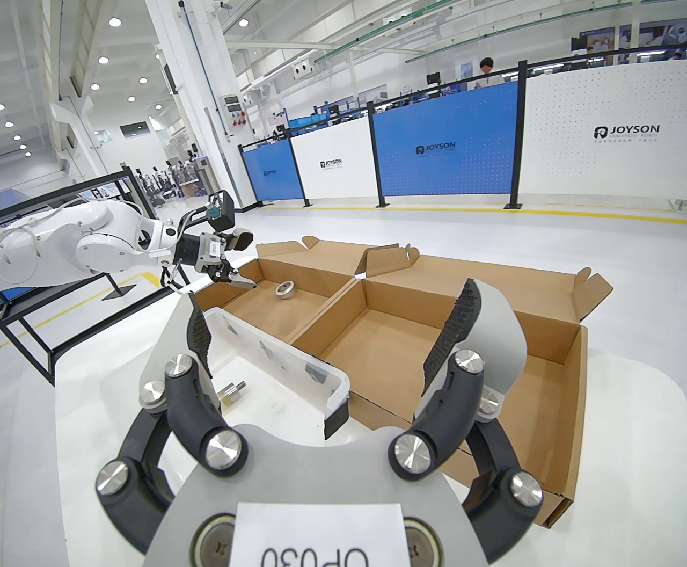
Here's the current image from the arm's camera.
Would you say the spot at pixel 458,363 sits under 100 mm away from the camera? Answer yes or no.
Yes

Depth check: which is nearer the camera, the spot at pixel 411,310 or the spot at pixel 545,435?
The spot at pixel 545,435

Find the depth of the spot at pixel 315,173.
3581 mm

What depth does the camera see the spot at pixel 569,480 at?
172 mm

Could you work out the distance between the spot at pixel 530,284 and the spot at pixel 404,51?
5683 mm

